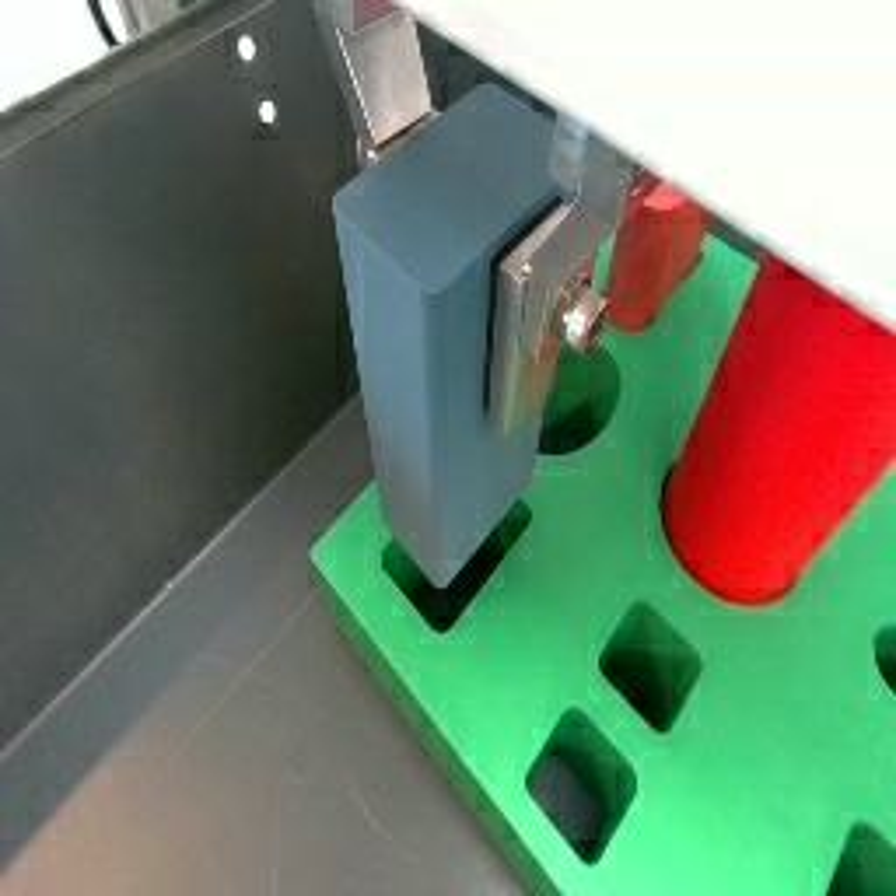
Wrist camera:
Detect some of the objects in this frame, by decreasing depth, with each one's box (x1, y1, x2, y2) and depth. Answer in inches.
1. red cylinder: [606, 178, 707, 332], 8.6 in
2. green board with holes: [312, 242, 896, 896], 6.9 in
3. red cylinder: [662, 256, 896, 602], 5.6 in

